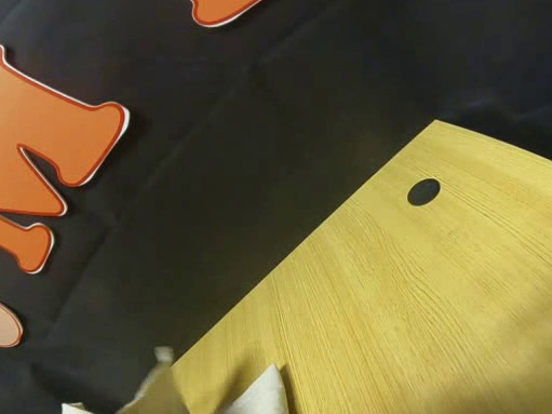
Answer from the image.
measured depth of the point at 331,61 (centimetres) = 46.0
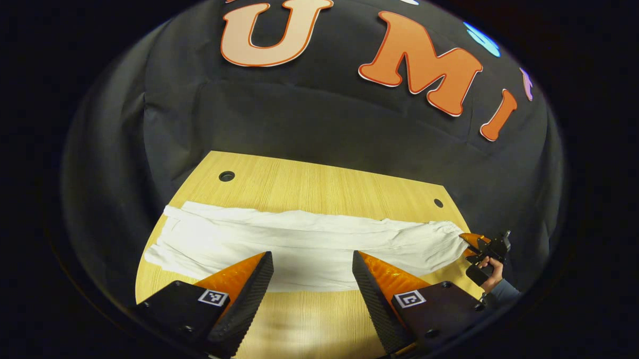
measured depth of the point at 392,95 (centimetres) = 39.1
